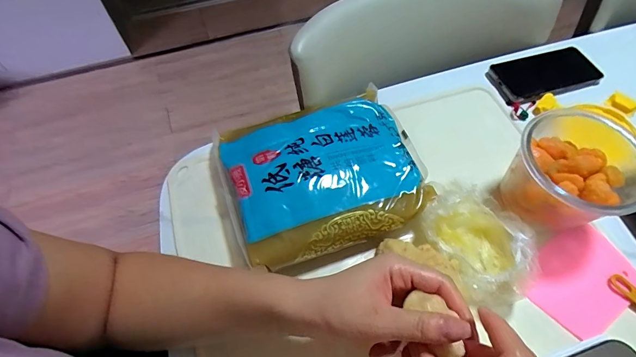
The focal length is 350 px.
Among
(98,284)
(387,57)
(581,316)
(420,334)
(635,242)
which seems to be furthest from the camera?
(387,57)

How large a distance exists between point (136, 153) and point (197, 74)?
45.4 centimetres

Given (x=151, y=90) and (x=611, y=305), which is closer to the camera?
(x=611, y=305)

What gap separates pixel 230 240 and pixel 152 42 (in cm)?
197.2

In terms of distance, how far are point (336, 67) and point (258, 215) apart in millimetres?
293

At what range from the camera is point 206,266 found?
339 mm

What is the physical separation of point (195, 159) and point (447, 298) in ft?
1.171

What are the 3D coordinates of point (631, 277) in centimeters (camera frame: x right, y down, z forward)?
(35.1, 11.1, 39.1)

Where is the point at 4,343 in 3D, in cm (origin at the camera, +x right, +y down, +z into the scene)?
(-20.0, 10.5, 22.3)

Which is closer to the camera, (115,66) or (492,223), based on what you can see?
(492,223)

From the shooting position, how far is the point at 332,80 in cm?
55.8

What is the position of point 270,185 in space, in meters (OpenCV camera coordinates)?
(-0.052, 0.008, 0.389)

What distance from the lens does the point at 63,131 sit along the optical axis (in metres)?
1.414

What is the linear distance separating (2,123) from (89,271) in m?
1.579

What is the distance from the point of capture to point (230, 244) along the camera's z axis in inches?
16.70

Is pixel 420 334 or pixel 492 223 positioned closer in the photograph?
pixel 420 334

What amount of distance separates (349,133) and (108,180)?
3.902ft

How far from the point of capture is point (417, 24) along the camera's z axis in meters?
0.559

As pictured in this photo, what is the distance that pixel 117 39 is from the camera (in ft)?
5.989

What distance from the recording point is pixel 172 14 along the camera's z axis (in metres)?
1.839

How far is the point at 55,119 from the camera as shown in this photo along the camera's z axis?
1458mm

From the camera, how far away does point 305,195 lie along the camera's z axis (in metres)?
0.387

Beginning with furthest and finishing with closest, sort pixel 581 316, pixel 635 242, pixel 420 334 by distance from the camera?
pixel 635 242 → pixel 581 316 → pixel 420 334
